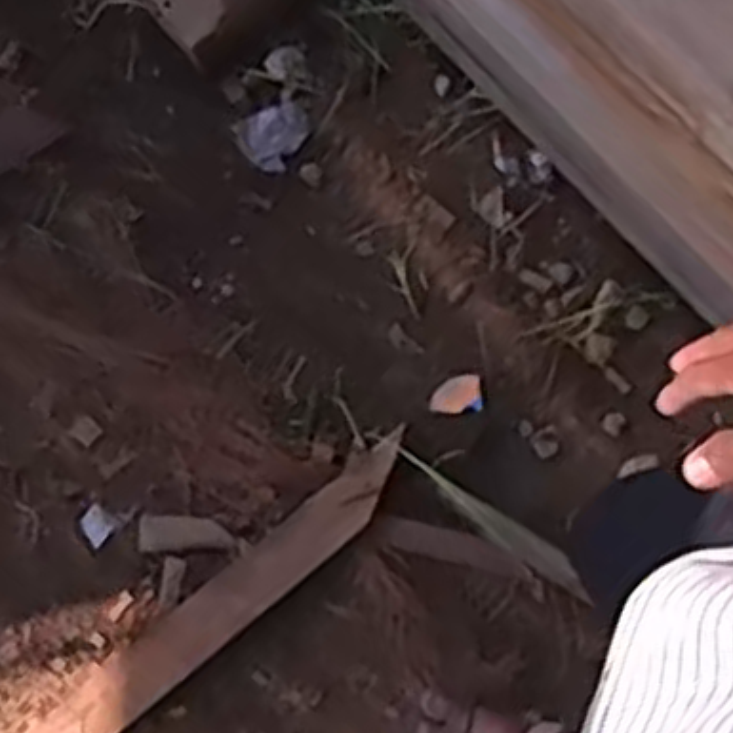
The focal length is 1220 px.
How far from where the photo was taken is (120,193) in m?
1.47

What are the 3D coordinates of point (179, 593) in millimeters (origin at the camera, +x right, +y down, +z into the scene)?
(-212, 256, 1372)

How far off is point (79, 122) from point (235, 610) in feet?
2.04

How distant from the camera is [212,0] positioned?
1468mm

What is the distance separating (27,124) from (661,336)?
798 mm

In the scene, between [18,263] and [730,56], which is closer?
[730,56]

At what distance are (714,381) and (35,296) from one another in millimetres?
972

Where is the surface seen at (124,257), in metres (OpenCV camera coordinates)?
(-0.292, -0.131, 1.459)

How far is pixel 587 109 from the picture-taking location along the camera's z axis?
131.1 centimetres

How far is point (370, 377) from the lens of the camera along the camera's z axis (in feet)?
4.70

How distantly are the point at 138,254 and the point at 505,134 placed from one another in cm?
46.7

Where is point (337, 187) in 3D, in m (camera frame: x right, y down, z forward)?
(-0.036, -0.219, 1.491)

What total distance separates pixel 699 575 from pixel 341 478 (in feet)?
2.69

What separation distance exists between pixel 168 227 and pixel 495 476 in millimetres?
493

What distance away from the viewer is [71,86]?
149.7 centimetres

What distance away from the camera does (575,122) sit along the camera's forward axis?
4.390ft

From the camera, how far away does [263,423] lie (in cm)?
140.7

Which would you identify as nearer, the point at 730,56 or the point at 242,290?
the point at 730,56

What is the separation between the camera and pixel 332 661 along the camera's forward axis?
4.487ft

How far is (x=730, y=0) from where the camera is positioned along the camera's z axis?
1152 millimetres

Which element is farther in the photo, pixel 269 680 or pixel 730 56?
pixel 269 680
